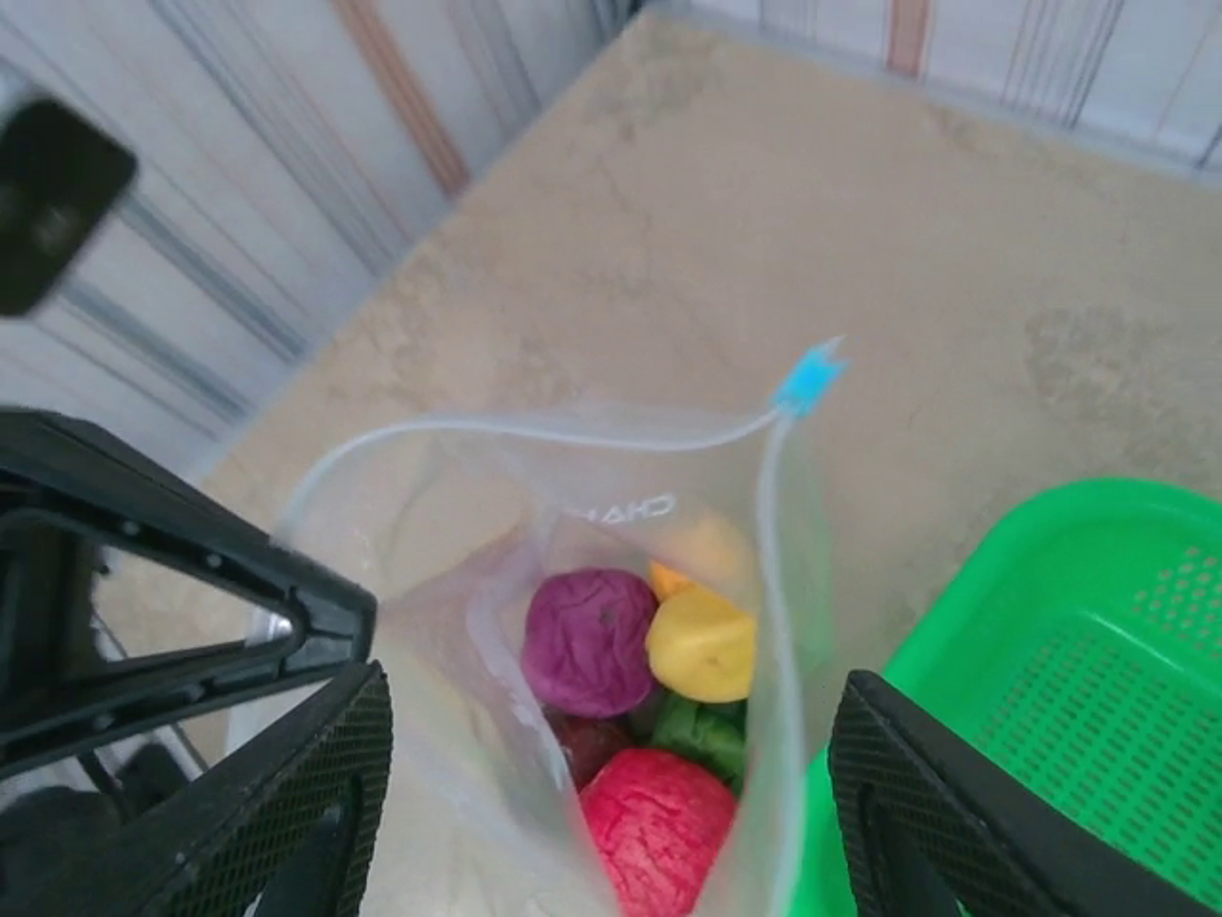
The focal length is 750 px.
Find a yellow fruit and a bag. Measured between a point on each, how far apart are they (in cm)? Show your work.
Yellow fruit: pixel (701, 639), depth ≈ 32.5 cm
Bag: pixel (447, 514), depth ≈ 52.9 cm
Difference across the image ≈ 15.7 cm
Depth difference = 52.9 − 32.5 = 20.4 cm
Total distance = √(difference across the image² + depth difference²) = √(15.7² + 20.4²) = 25.7 cm
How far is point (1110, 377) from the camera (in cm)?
45.2
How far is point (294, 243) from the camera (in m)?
0.641
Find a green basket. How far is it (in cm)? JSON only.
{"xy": [1066, 654], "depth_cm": 39.2}
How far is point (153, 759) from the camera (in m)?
0.500
